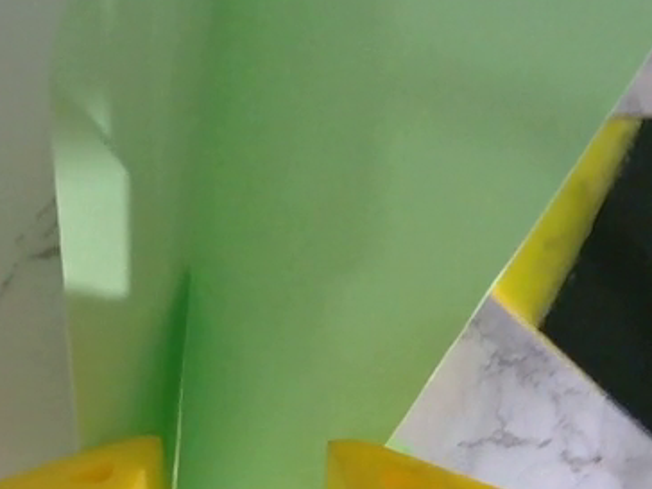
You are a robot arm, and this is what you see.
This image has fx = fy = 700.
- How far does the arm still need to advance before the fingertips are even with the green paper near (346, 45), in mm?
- Still 43 mm.
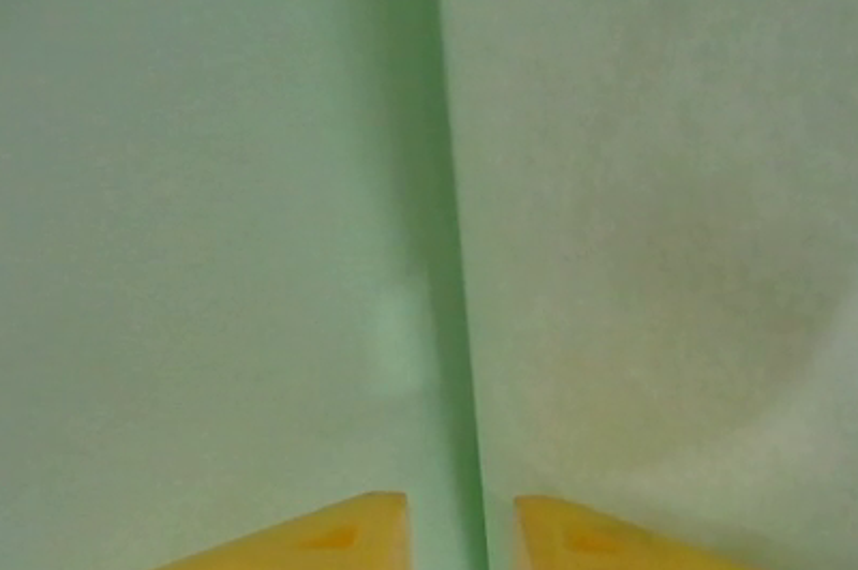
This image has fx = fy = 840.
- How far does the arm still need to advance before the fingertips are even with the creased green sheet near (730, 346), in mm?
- Still 17 mm.
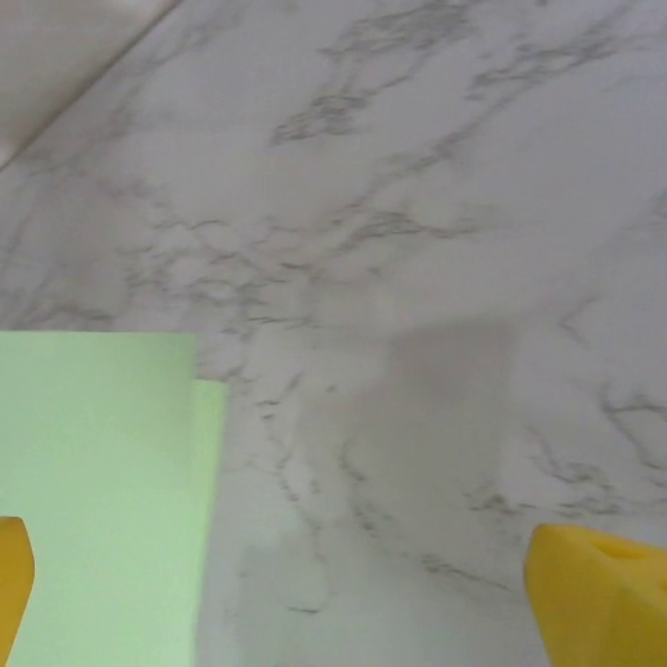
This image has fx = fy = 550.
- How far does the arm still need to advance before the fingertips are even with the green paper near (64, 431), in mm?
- Still 61 mm.
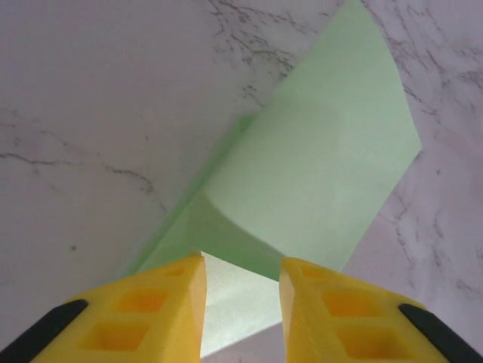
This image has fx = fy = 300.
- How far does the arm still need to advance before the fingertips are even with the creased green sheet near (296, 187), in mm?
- Still 36 mm.
